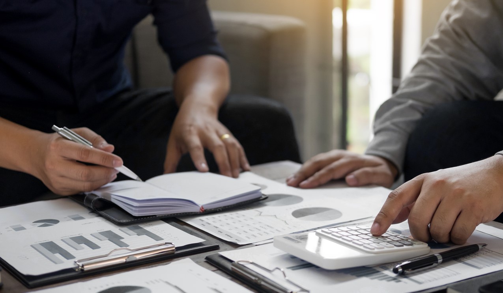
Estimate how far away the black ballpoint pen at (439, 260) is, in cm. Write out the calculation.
Opposite edges: (392, 270), (486, 245)
Actual size parallel to the image plane ≈ 11.6 cm
Size in the image = √((486 - 392)² + (270 - 245)²) = 97 px
Focal length ≈ 1170 px
Distance = focal length × actual size / size in the image = 1170 × 11.6 / 97 = 139.9 cm
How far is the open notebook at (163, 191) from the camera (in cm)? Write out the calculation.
Opposite edges: (98, 197), (260, 187)
Actual size parallel to the image plane ≈ 22.4 cm
Size in the image = √((260 - 98)² + (197 - 187)²) = 162 px
Distance = focal length × actual size / size in the image = 1170 × 22.4 / 162 = 161.8 cm
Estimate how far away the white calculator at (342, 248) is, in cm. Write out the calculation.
Opposite edges: (273, 242), (429, 250)
Actual size parallel to the image plane ≈ 18.7 cm
Size in the image = √((429 - 273)² + (250 - 242)²) = 156 px
Distance = focal length × actual size / size in the image = 1170 × 18.7 / 156 = 140.2 cm
